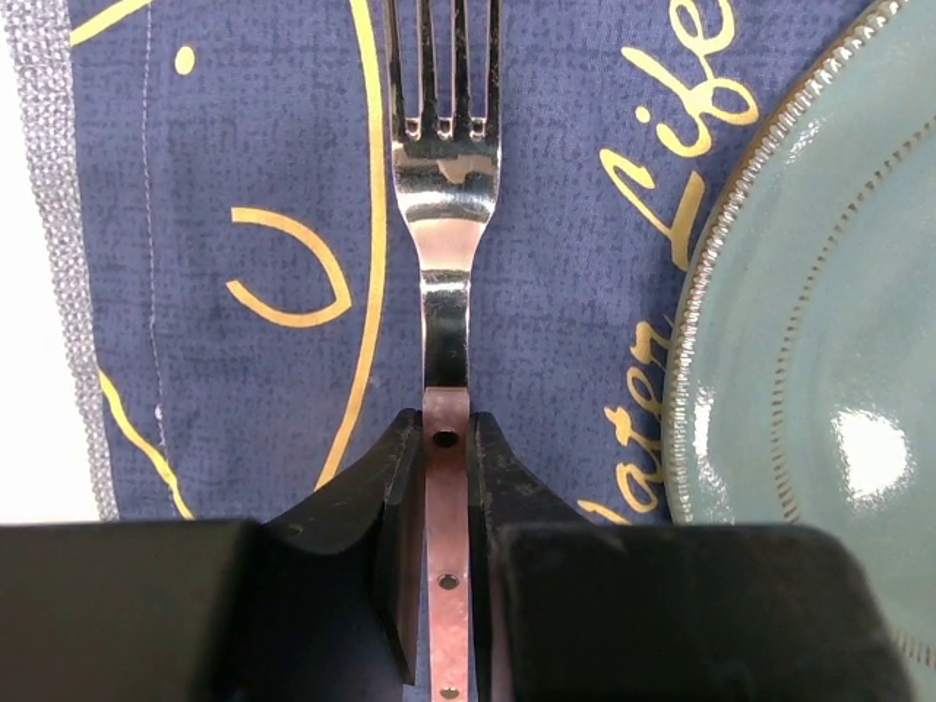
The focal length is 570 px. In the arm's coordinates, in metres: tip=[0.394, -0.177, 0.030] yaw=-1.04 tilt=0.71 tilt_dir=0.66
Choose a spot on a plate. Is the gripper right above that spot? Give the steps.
Plate: pixel (800, 402)
Where the gripper would land: (449, 421)
Gap right in the image ~ 0.087 m
Gap up in the image ~ 0.007 m
Image right, in the arm's axes = (cos(yaw), sin(yaw)) = (cos(-1.04), sin(-1.04)) = (0.506, -0.862)
Image up, in the arm's axes = (-sin(yaw), cos(yaw)) = (0.862, 0.506)
Move = gap right * image right + gap up * image up = 0.087 * (0.506, -0.862) + 0.007 * (0.862, 0.506) = (0.050, -0.071) m
Target = tip + move = (0.394, -0.177) + (0.050, -0.071) = (0.444, -0.248) m
Length of the move = sqrt(0.050**2 + (-0.071)**2) = 0.087 m
Lined up (within 0.02 m)? 0.087 >= 0.02, so no
